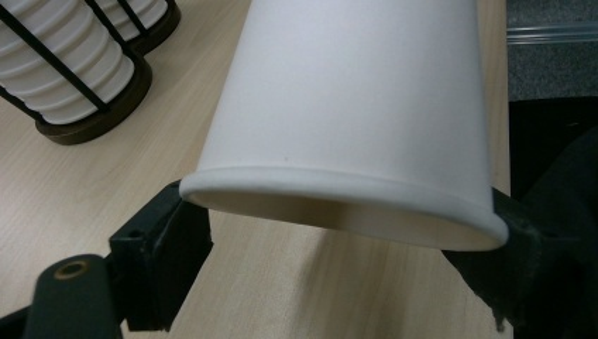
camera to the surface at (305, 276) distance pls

It's about 5.7 inches away.

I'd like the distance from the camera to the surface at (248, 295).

5.7 inches.

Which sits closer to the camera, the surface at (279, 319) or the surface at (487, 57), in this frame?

The surface at (279, 319) is nearer the lens.

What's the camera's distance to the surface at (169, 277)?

Roughly 2.9 inches.

